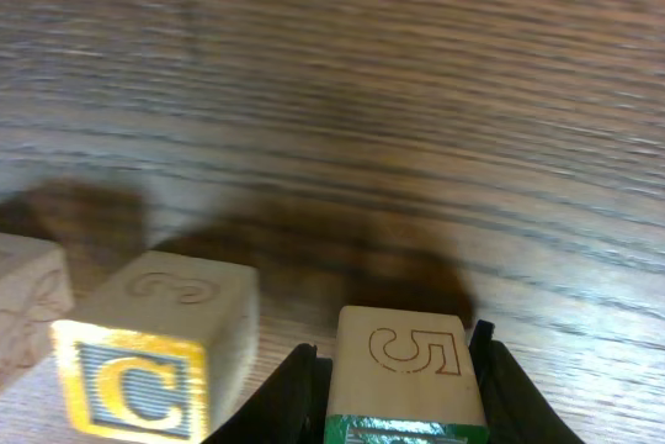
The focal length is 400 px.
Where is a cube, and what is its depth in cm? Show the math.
Location: (404, 392)
Edge pixels: (333, 374), (474, 374)
Span in pixels = 474 - 333 = 141 px
Actual span ≈ 2.7 cm
Depth = focal length * actual span / span in pixels = 400 * 2.7 / 141 = 7.7 cm
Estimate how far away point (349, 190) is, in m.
0.09
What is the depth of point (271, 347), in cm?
11.0
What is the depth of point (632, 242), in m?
0.09
